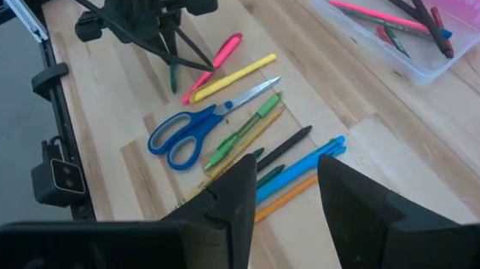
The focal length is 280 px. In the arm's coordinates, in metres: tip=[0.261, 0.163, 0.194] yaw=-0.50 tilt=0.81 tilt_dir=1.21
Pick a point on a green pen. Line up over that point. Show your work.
Green pen: pixel (229, 142)
Going straight down, the gripper lands at: (299, 218)
Gap right in the image ≈ -0.081 m
Gap up in the image ≈ 0.091 m
Image right, in the arm's axes = (cos(yaw), sin(yaw)) = (cos(-0.50), sin(-0.50)) = (0.878, -0.479)
Image up, in the arm's axes = (-sin(yaw), cos(yaw)) = (0.479, 0.878)
Move = gap right × image right + gap up × image up = -0.081 × (0.878, -0.479) + 0.091 × (0.479, 0.878) = (-0.028, 0.119) m
Target = tip + move = (0.261, 0.163) + (-0.028, 0.119) = (0.233, 0.282) m
Length of the move = √((-0.028)² + 0.119²) = 0.122 m
Lined up before the move (within 0.02 m)? 0.122 ≥ 0.02, so no
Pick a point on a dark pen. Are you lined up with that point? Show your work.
Dark pen: pixel (296, 138)
Going straight down, the gripper lands at: (299, 218)
Gap right in the image ≈ 0.002 m
Gap up in the image ≈ 0.093 m
Image right, in the arm's axes = (cos(yaw), sin(yaw)) = (cos(-0.50), sin(-0.50)) = (0.878, -0.479)
Image up, in the arm's axes = (-sin(yaw), cos(yaw)) = (0.479, 0.878)
Move = gap right × image right + gap up × image up = 0.002 × (0.878, -0.479) + 0.093 × (0.479, 0.878) = (0.046, 0.081) m
Target = tip + move = (0.261, 0.163) + (0.046, 0.081) = (0.307, 0.244) m
Length of the move = √(0.046² + 0.081²) = 0.093 m
Lined up (within 0.02 m)? 0.093 ≥ 0.02, so no
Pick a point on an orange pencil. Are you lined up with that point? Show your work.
Orange pencil: pixel (310, 180)
Going straight down, the gripper lands at: (299, 218)
Gap right in the image ≈ 0.016 m
Gap up in the image ≈ 0.040 m
Image right, in the arm's axes = (cos(yaw), sin(yaw)) = (cos(-0.50), sin(-0.50)) = (0.878, -0.479)
Image up, in the arm's axes = (-sin(yaw), cos(yaw)) = (0.479, 0.878)
Move = gap right × image right + gap up × image up = 0.016 × (0.878, -0.479) + 0.040 × (0.479, 0.878) = (0.033, 0.027) m
Target = tip + move = (0.261, 0.163) + (0.033, 0.027) = (0.294, 0.190) m
Length of the move = √(0.033² + 0.027²) = 0.043 m
Lined up (within 0.02 m)? 0.043 ≥ 0.02, so no
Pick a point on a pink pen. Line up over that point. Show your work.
Pink pen: pixel (229, 46)
Going straight down, the gripper lands at: (299, 218)
Gap right in the image ≈ -0.089 m
Gap up in the image ≈ 0.244 m
Image right, in the arm's axes = (cos(yaw), sin(yaw)) = (cos(-0.50), sin(-0.50)) = (0.878, -0.479)
Image up, in the arm's axes = (-sin(yaw), cos(yaw)) = (0.479, 0.878)
Move = gap right × image right + gap up × image up = -0.089 × (0.878, -0.479) + 0.244 × (0.479, 0.878) = (0.039, 0.257) m
Target = tip + move = (0.261, 0.163) + (0.039, 0.257) = (0.300, 0.420) m
Length of the move = √(0.039² + 0.257²) = 0.260 m
Lined up before the move (within 0.02 m)? 0.260 ≥ 0.02, so no
